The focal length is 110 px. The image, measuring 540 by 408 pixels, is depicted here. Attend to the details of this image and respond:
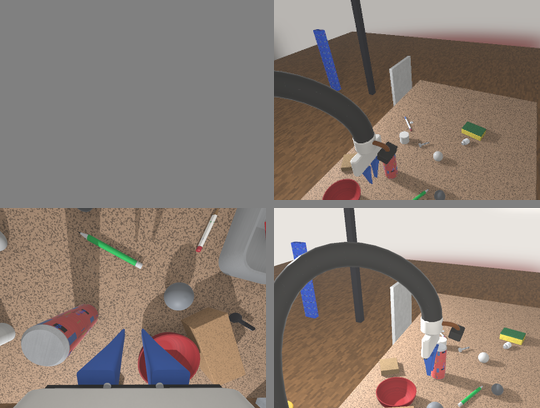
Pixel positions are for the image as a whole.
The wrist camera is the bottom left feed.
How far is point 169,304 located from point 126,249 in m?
0.142

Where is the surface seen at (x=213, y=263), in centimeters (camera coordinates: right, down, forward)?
(17.7, -9.7, 23.8)

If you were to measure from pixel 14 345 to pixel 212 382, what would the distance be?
0.476 metres

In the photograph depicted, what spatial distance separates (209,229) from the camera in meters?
0.214

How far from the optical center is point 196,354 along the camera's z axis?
233 millimetres

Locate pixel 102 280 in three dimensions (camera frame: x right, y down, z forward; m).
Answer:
(-0.067, -0.059, 0.236)

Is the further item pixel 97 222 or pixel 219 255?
pixel 219 255

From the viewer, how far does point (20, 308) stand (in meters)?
0.241

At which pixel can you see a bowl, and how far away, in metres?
(176, 350), 0.275 metres

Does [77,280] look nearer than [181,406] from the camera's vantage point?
No

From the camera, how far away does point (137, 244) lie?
223 millimetres

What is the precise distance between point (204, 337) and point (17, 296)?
405 mm

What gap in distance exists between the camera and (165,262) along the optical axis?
0.233 meters

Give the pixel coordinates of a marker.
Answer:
[111, 250]

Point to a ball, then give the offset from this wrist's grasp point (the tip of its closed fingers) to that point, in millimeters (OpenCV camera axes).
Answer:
[178,296], offset (82, -58, 28)

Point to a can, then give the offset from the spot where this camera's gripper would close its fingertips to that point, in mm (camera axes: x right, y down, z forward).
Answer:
(58, 335), offset (-82, -7, -49)

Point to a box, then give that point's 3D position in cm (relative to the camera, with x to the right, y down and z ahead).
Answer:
(215, 345), at (16.8, 7.6, 22.1)

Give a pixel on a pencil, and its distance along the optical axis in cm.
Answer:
[207, 230], 21.5 cm

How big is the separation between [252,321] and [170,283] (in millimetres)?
234

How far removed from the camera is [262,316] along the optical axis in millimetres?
271

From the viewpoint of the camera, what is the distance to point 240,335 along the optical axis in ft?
0.918

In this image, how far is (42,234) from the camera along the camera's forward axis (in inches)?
8.36

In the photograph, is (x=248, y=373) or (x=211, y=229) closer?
(x=211, y=229)
